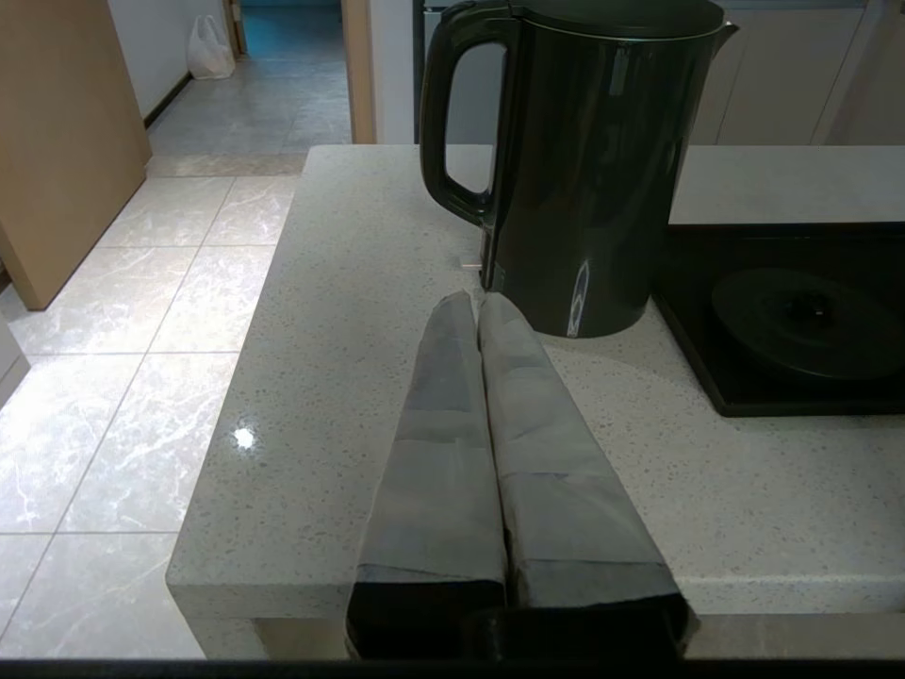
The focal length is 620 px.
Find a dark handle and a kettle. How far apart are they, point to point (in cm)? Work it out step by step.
Dark handle: pixel (466, 31), depth ~ 39.0 cm
Kettle: pixel (608, 57), depth ~ 35.4 cm
Gap across the image ~ 8.7 cm
Depth gap = 39.0 - 35.4 = 3.6 cm
Straight-line distance = sqrt(gap across the image**2 + depth gap**2) = sqrt(8.7**2 + 3.6**2) = 9.4 cm
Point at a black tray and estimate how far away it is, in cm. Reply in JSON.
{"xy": [889, 257], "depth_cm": 56.1}
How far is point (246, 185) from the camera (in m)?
2.81
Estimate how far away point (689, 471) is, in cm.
38.3
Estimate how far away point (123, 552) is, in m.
1.31
